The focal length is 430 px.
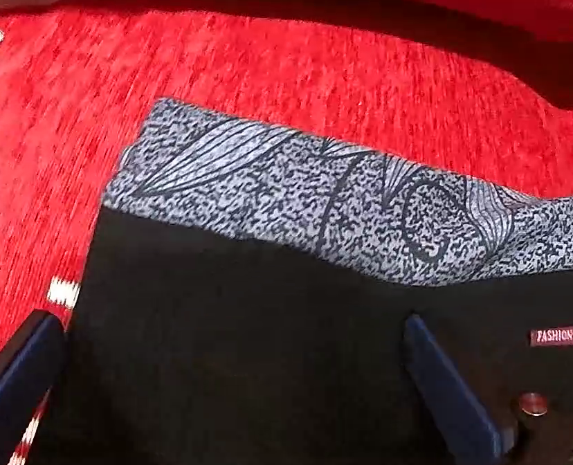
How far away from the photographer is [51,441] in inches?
3.72

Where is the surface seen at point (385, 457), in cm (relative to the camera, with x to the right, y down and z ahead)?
(2.9, 6.2, 10.3)

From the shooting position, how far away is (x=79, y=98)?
0.166m

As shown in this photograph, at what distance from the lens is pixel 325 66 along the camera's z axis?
179 mm

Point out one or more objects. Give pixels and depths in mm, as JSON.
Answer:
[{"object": "red sofa seat", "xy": [295, 68], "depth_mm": 177}, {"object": "grey patterned waistband", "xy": [365, 206], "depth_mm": 128}]

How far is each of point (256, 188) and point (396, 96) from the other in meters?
0.089

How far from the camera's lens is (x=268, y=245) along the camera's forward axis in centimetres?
12.5

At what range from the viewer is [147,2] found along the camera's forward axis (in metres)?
0.189

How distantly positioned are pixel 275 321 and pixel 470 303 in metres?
0.062

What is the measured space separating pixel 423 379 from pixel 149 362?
72 millimetres

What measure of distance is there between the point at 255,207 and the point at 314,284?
29 mm

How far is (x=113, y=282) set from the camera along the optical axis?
0.385 feet

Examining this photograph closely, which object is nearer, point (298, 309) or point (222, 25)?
point (298, 309)

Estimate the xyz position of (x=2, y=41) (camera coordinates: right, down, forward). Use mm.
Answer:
(-156, -105, 180)

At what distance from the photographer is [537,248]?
0.129m

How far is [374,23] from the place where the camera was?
191mm

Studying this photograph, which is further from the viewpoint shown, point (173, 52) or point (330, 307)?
point (173, 52)
